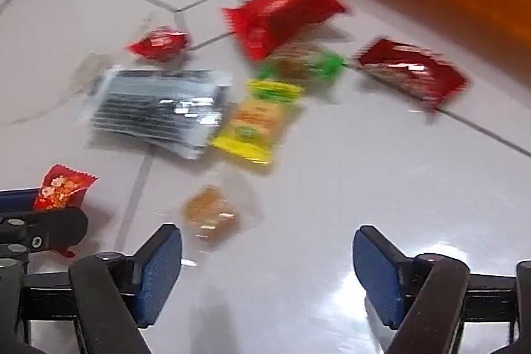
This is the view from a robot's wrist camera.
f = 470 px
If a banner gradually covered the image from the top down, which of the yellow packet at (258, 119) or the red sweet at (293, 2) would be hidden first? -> the red sweet
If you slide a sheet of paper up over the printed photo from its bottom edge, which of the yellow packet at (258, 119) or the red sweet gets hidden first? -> the yellow packet
